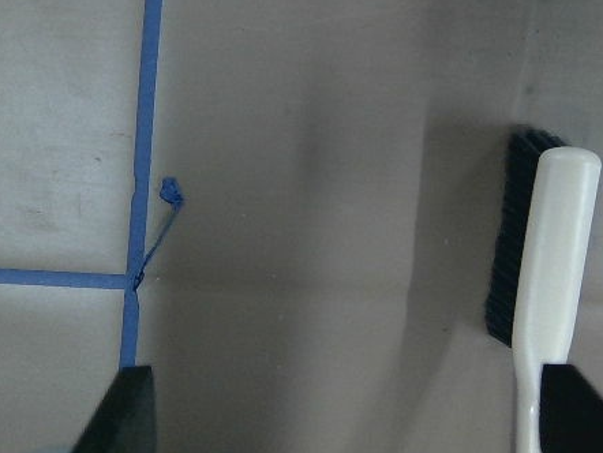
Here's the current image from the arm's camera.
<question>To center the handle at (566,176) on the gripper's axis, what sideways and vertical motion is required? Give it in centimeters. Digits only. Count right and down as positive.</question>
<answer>+14.2, -2.0</answer>
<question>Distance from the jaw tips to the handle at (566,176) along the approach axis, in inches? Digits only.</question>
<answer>8.3</answer>
